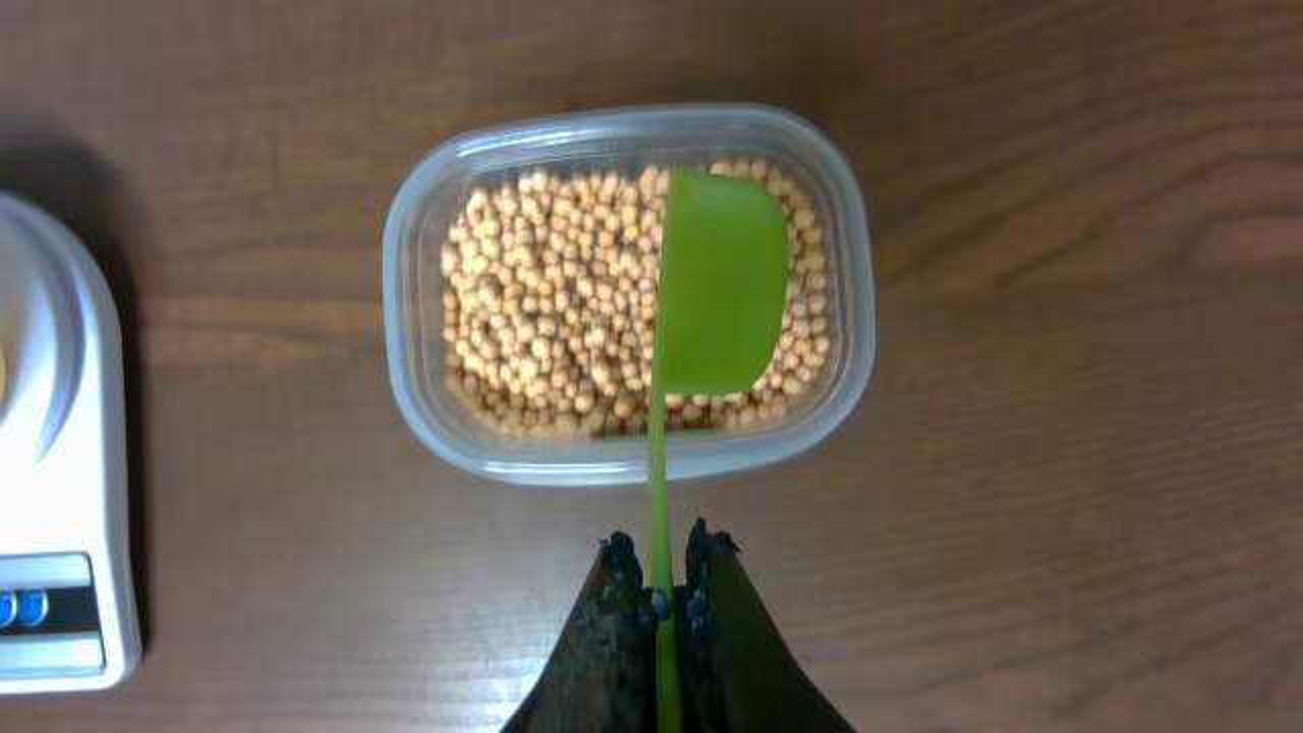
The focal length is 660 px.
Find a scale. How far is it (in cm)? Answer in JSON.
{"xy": [70, 628], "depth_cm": 28.0}
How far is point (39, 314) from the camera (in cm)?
26.7
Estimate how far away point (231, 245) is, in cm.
30.0
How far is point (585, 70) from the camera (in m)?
0.29
